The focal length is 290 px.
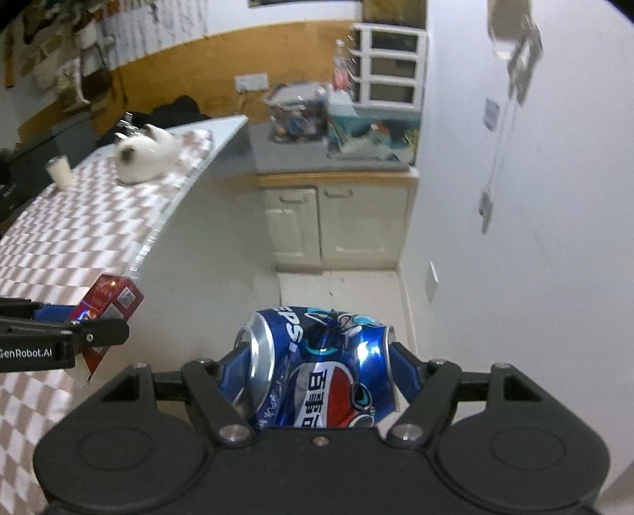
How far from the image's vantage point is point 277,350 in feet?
0.38

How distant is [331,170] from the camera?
98.4 centimetres

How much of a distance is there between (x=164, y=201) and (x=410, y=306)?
93.3 cm

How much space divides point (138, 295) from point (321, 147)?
1.04 metres

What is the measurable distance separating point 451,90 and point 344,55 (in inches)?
20.97

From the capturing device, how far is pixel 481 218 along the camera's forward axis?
52.5 cm

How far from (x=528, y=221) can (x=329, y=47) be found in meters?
1.27

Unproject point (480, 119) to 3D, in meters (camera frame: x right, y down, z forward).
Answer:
(0.314, -0.311, 0.468)

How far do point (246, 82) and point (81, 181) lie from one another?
96.9 cm

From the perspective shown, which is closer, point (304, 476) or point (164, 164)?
point (304, 476)

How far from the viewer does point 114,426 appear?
47mm

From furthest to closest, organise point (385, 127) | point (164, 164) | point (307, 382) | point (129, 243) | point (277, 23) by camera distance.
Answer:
point (277, 23) → point (385, 127) → point (164, 164) → point (129, 243) → point (307, 382)

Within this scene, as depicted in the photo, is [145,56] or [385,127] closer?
[385,127]

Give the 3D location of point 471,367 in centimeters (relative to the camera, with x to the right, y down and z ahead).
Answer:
(31.7, 20.0, 55.4)

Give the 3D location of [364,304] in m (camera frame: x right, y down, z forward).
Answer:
(0.169, 0.126, 1.225)

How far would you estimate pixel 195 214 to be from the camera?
53.1 centimetres

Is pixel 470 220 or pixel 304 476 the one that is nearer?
pixel 304 476

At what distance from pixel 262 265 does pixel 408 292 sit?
1.889ft

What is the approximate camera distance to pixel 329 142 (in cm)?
96.8

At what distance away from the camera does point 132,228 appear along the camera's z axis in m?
0.41

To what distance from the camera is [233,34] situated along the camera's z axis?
3.377 feet

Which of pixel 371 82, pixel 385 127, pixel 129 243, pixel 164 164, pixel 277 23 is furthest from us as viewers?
pixel 277 23

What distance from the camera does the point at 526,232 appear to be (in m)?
0.37
